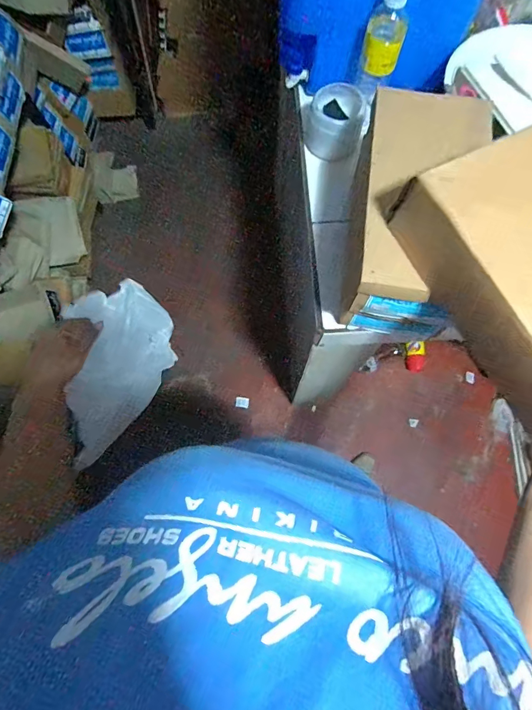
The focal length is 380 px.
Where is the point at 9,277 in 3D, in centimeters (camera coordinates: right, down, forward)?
(-72.3, -21.8, 108.4)

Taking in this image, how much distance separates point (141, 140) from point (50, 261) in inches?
37.58

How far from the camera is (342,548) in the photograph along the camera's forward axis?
8.18 inches

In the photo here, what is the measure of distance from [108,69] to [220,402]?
1349 mm

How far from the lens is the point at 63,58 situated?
131.4cm

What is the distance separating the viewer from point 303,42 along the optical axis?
2.275 ft

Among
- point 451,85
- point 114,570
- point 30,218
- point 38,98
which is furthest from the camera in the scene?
point 38,98

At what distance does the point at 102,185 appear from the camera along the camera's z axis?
5.829 ft

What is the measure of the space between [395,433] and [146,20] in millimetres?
1849

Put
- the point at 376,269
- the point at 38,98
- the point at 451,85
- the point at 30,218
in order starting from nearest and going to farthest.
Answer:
1. the point at 376,269
2. the point at 451,85
3. the point at 30,218
4. the point at 38,98

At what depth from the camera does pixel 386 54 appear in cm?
61.0

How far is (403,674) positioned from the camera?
0.166 metres

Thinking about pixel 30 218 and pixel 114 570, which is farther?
pixel 30 218

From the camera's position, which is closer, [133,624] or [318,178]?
[133,624]

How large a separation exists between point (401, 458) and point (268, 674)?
1.382 metres

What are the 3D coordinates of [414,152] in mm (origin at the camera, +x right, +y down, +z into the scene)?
(199, -272, 517)

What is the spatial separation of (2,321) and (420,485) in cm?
145.1

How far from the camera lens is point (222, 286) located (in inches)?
59.48

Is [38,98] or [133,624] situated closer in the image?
[133,624]

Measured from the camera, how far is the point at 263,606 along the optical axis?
186 millimetres

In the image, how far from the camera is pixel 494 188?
0.402 m

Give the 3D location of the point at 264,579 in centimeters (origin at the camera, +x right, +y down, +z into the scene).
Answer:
(-0.1, 11.5, 19.8)

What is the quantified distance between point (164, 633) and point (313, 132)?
0.749 metres
